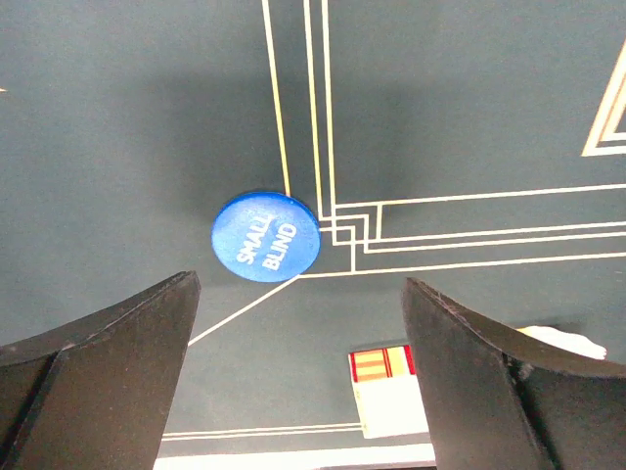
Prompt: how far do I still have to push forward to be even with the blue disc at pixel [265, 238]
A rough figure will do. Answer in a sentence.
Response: The approach depth from the fingertips to the blue disc at pixel [265, 238] is about 3 centimetres.

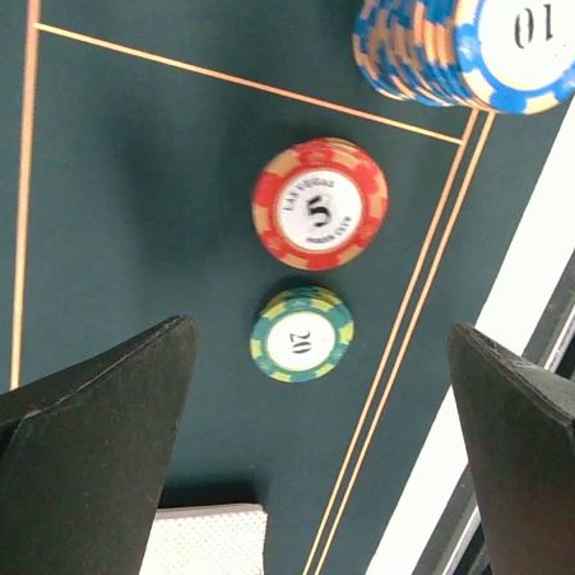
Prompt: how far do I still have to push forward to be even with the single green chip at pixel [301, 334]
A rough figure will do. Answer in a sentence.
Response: The approach depth from the fingertips to the single green chip at pixel [301, 334] is about 3 centimetres.

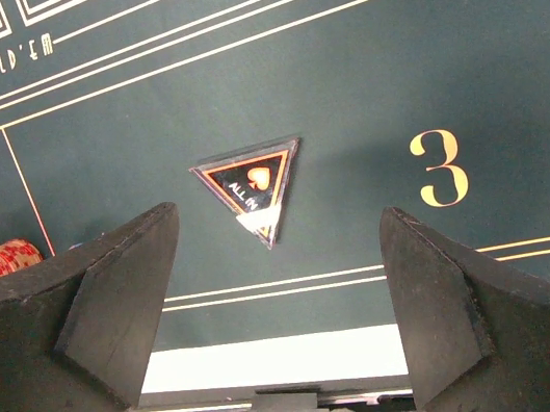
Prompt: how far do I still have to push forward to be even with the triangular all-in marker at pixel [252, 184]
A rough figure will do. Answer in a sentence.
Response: The approach depth from the fingertips to the triangular all-in marker at pixel [252, 184] is about 7 centimetres.

